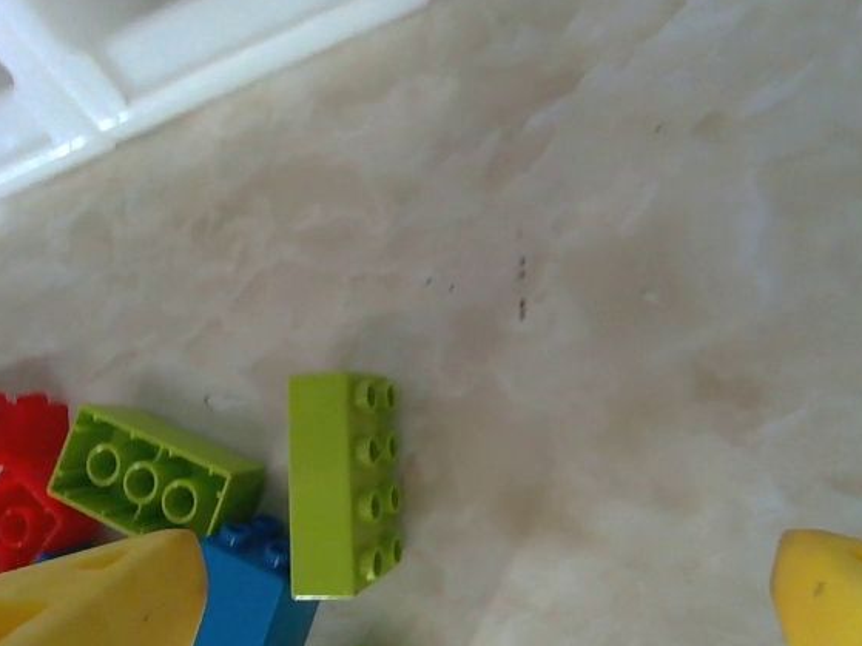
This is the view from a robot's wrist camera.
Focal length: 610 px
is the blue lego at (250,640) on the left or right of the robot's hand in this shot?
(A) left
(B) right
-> A
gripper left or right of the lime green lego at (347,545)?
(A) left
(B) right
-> B
